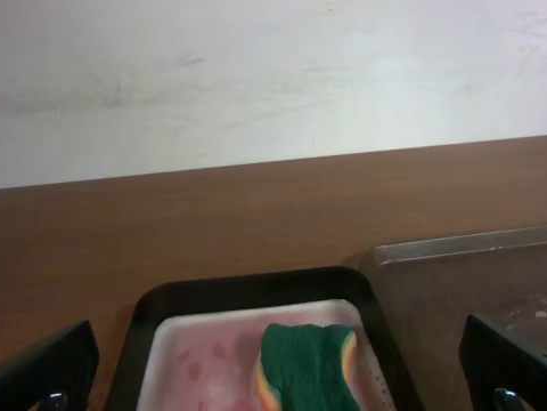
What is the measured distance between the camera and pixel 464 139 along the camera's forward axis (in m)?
0.662

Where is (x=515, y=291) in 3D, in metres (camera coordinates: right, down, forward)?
(0.222, 0.079, 0.330)

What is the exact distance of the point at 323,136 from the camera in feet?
2.063

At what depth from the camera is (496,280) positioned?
0.345 meters

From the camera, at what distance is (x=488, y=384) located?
3.22 inches

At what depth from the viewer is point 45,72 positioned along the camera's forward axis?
1.767 ft

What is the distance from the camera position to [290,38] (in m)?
0.550

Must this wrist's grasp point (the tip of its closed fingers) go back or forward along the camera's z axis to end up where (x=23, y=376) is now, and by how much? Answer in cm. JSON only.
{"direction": "back", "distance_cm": 2.4}

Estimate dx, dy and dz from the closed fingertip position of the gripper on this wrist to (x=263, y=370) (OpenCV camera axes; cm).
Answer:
(-0.7, 7.4, 14.7)

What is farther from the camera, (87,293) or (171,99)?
(171,99)

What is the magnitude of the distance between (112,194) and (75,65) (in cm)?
19.2

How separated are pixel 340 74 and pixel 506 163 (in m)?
0.300

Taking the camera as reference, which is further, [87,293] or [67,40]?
[67,40]

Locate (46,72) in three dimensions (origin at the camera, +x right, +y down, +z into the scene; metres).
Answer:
(-0.329, -0.192, 0.539)

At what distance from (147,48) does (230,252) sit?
13.10 inches

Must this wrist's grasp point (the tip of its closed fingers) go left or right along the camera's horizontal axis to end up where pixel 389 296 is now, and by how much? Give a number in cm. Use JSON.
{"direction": "right", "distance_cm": 10.5}

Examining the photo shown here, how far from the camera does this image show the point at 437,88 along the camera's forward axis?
24.07 inches

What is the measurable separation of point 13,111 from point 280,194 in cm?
42.2

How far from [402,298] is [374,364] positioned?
89mm

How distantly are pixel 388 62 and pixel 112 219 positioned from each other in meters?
0.474

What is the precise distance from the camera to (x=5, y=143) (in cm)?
58.1

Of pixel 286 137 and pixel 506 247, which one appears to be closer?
pixel 506 247

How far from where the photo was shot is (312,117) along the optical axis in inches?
24.04

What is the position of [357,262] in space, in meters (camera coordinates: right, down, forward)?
(0.088, 0.059, 0.388)

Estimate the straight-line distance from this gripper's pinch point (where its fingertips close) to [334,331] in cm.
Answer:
18.1
